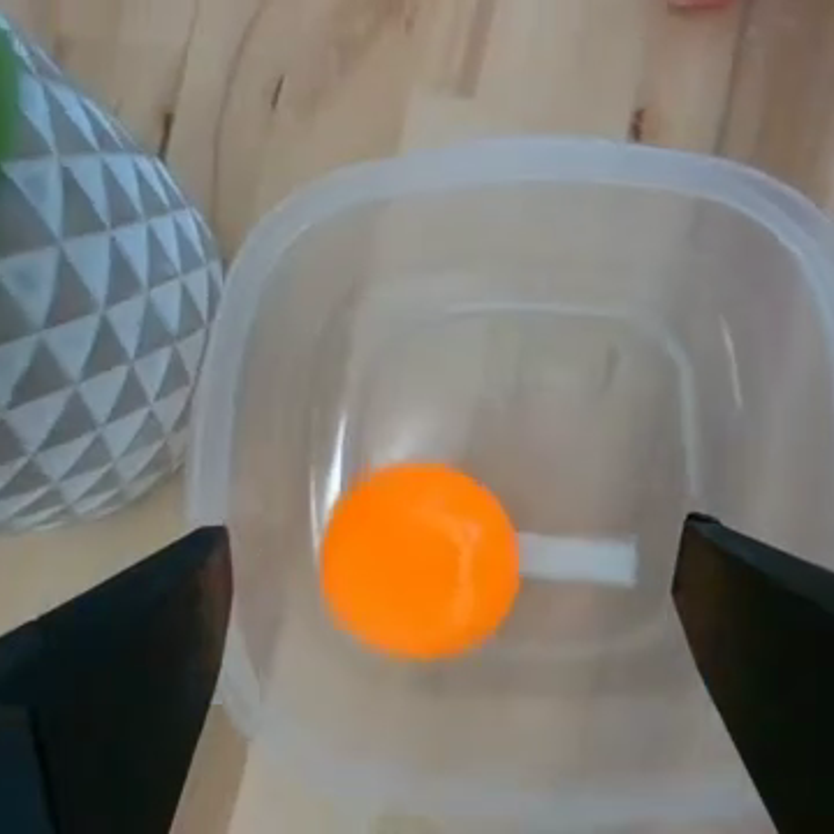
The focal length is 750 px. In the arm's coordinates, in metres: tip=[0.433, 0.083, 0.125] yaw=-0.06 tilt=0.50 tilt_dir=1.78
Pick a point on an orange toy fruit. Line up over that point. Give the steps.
Orange toy fruit: pixel (420, 554)
Spot straight below the gripper: (466, 544)
Gap right in the image: about -0.011 m
Gap up in the image: about -0.003 m
Image right, in the arm's axes = (cos(yaw), sin(yaw)) = (cos(-0.06), sin(-0.06)) = (0.998, -0.060)
Image up, in the arm's axes = (-sin(yaw), cos(yaw)) = (0.060, 0.998)
Move = gap right * image right + gap up * image up = -0.011 * (0.998, -0.060) + (-0.003) * (0.060, 0.998) = (-0.011, -0.002) m
Goal = tip + move = (0.433, 0.083) + (-0.011, -0.002) = (0.422, 0.081) m
Distance to move = sqrt((-0.011)^2 + (-0.002)^2) = 0.011 m
Already lined up (within 0.02 m)? 0.011 < 0.02, so yes
